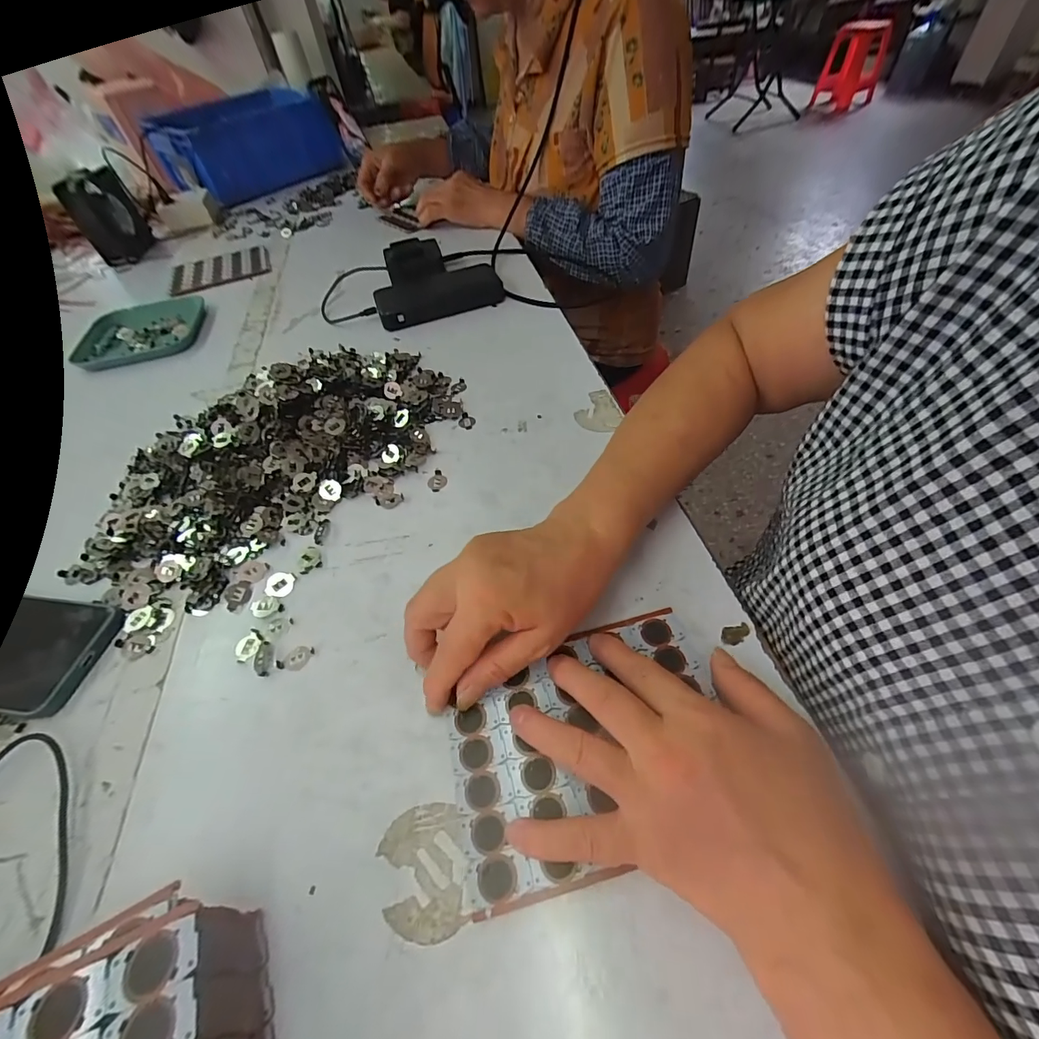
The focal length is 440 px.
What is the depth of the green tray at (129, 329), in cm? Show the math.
Edges: (74, 348), (204, 320)
Real size ≈ 17.3 cm
Size in the image = √((204 - 74)² + (348 - 320)²) = 133 px
Depth = focal length · real size / size in the image = 440 · 17.3 / 133 = 57.2 cm
